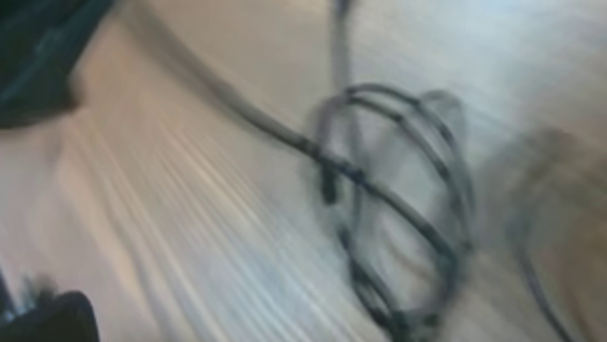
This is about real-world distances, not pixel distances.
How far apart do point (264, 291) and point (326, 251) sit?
0.059 meters

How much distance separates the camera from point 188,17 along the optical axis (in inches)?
18.97

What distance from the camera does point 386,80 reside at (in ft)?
1.086

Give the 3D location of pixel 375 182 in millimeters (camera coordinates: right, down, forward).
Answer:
(41, 6, 331)

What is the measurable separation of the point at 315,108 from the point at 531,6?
14.9cm

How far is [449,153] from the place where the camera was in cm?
29.8

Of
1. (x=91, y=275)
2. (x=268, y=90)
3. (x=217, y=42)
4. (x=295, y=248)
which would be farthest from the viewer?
(x=91, y=275)

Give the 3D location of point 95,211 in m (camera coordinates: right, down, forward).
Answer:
(-0.181, 0.034, 0.557)

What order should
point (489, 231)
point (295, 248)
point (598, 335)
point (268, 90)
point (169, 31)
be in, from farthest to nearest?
point (169, 31) → point (268, 90) → point (295, 248) → point (489, 231) → point (598, 335)

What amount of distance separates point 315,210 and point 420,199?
3.03 inches

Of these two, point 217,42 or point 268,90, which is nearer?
point 268,90

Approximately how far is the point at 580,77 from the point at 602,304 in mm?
99

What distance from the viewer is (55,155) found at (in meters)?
0.627

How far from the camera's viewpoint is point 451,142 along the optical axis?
297 millimetres

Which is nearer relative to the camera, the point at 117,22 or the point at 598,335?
the point at 598,335

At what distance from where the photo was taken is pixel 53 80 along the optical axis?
0.167 m

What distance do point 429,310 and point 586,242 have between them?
88mm

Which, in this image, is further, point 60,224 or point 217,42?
point 60,224

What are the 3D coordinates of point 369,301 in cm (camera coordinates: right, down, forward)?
(3.7, 7.0, 32.8)

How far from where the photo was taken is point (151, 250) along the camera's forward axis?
0.486 m

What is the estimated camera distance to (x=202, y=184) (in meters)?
0.446

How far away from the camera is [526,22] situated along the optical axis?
27.2 cm

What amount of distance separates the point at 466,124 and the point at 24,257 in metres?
0.522
